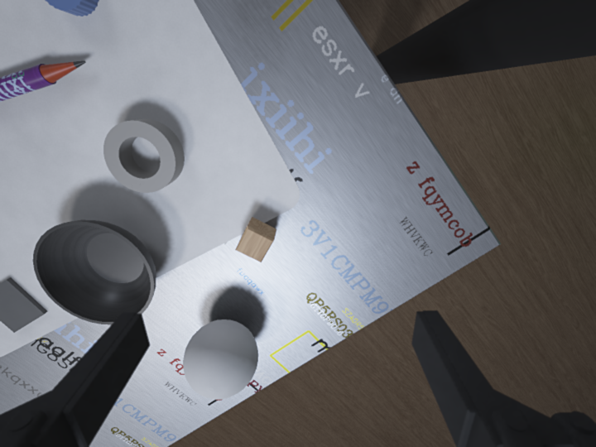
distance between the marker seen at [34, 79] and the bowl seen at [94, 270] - 0.165 m
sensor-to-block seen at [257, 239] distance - 0.255 m
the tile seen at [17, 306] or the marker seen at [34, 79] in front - the marker
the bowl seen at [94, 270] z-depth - 0.295 m
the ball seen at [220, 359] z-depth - 0.261 m
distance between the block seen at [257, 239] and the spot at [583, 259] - 1.572 m
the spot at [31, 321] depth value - 0.320 m
